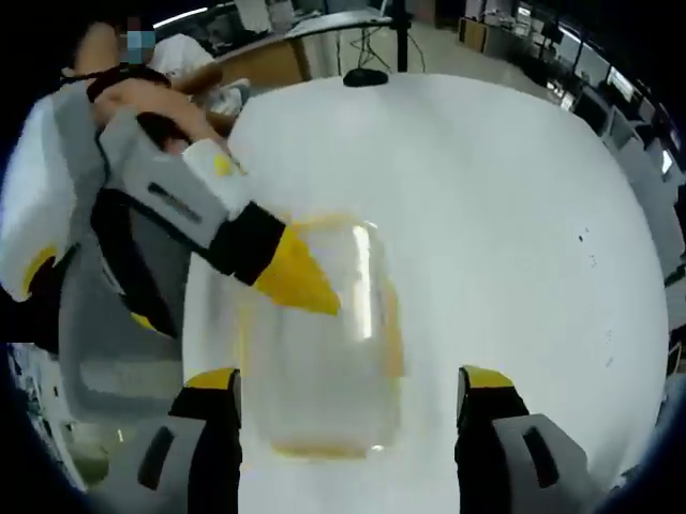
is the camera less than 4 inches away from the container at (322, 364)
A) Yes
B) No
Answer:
B)
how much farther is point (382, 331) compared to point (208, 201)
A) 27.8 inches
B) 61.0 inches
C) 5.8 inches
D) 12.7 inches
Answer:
C)
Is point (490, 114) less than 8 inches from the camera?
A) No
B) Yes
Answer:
A)
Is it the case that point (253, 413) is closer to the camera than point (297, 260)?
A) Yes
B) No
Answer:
B)
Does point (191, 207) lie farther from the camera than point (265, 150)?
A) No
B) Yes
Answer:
A)
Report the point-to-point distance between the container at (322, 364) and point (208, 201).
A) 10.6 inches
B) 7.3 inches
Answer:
B)
